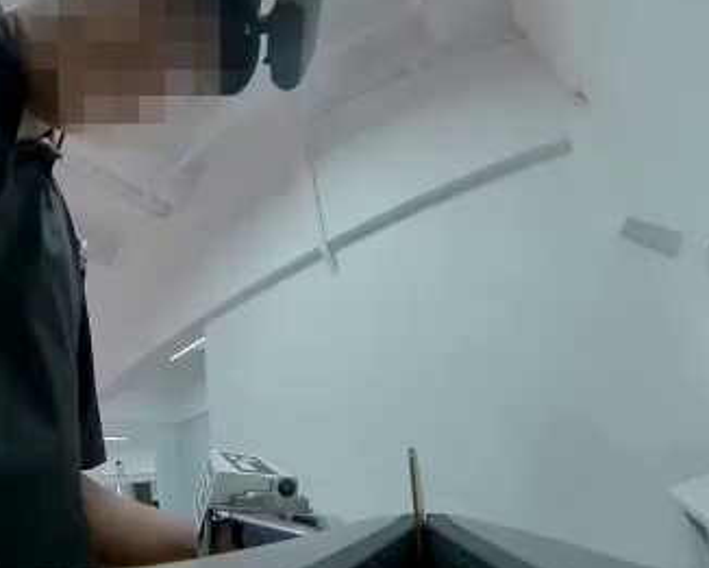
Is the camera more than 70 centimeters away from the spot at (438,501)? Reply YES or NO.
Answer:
YES
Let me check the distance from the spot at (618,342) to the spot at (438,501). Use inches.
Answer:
35.8 inches
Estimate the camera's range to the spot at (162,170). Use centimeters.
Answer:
291.5 centimeters
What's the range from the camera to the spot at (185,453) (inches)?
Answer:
92.3 inches
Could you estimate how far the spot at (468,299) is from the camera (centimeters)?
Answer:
129.1 centimeters
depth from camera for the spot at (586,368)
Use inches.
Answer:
36.8 inches
